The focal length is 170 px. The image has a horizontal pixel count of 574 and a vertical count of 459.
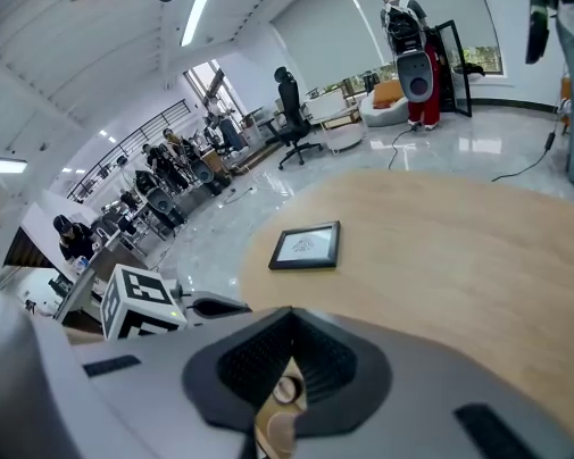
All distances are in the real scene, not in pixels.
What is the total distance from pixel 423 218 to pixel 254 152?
12.290 feet

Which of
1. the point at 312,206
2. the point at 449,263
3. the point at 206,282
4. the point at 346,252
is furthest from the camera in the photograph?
the point at 206,282

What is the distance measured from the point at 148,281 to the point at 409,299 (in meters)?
0.333

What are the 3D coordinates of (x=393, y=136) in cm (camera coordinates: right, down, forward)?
(111.9, -97.9, 148.8)

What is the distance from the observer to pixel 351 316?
22.5 cm

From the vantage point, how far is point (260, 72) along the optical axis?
300.1cm

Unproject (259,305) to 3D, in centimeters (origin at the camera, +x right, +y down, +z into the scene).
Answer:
(-5.5, 15.0, 32.5)

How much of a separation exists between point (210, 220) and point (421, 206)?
2361mm

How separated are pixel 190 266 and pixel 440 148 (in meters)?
2.517

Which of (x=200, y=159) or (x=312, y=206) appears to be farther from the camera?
(x=200, y=159)

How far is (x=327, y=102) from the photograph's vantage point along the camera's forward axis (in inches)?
54.48

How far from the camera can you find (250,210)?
182.1cm

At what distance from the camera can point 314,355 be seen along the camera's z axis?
88mm

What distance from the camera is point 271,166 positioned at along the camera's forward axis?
268.4 centimetres

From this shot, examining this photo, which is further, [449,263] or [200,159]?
[200,159]

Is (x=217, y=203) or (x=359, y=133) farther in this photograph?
(x=217, y=203)

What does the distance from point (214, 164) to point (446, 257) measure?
338.8 cm

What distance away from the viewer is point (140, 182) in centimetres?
229.7

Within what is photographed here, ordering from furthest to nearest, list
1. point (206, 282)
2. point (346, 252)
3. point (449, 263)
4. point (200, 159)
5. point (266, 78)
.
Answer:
point (266, 78) → point (200, 159) → point (206, 282) → point (346, 252) → point (449, 263)

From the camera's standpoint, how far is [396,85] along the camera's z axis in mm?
1602

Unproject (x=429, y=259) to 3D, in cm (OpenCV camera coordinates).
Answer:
(21.8, 4.8, 21.5)

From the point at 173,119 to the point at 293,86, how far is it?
5.728 m

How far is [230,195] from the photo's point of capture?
8.642 feet
